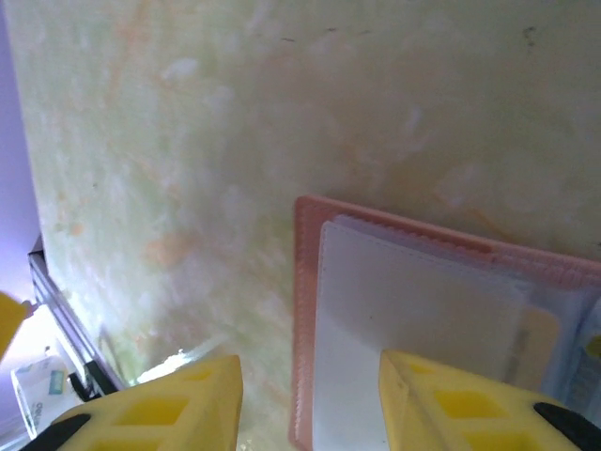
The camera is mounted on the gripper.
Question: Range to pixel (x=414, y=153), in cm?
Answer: 9.3 cm

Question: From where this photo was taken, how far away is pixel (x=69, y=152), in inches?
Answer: 11.3 in

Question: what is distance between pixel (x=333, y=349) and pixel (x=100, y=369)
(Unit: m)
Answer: 0.337 m

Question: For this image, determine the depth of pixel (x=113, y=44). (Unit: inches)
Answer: 7.6 in

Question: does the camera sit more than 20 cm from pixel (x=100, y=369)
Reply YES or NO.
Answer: YES

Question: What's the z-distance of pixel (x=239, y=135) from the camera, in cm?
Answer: 13.8 cm

